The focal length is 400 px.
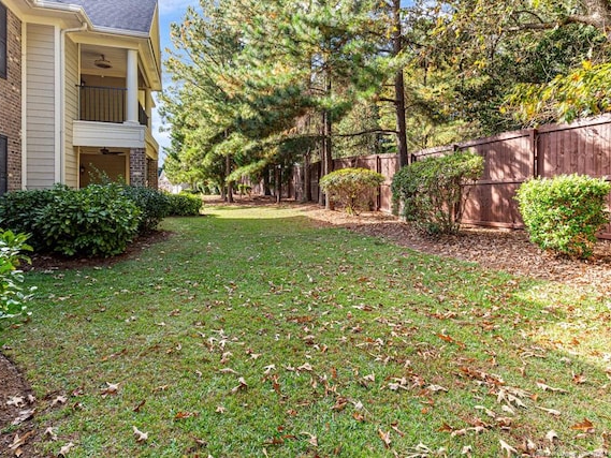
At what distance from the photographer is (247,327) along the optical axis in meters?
4.00

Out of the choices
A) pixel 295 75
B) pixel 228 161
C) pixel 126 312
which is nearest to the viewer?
pixel 126 312

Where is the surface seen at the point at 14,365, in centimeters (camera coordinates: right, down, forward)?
(-229, 107, 316)

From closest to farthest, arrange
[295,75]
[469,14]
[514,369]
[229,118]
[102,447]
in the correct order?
[102,447], [514,369], [469,14], [295,75], [229,118]

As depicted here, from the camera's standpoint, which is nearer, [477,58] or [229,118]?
[477,58]

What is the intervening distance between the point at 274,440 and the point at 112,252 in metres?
5.47

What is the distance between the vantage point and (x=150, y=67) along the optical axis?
574 inches

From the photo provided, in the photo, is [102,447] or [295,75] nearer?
[102,447]

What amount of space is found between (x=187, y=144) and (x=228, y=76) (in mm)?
13195

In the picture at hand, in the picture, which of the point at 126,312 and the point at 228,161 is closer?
the point at 126,312

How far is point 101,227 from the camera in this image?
656cm

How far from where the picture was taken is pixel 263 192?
1184 inches

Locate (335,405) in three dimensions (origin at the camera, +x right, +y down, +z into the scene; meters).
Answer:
(0.20, 1.19, 2.72)

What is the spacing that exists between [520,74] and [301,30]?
31.2 feet

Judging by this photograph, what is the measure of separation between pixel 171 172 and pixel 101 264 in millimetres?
27215

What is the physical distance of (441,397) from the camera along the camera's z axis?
2835 mm

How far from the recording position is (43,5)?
8.85 metres

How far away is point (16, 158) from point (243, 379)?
8.81 meters

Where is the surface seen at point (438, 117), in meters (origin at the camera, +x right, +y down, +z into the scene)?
(4.13, -3.47, 12.61)

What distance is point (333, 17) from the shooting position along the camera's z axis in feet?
31.3

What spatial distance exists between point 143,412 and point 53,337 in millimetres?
1691

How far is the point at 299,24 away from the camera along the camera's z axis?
976cm

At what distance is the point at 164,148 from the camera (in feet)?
111
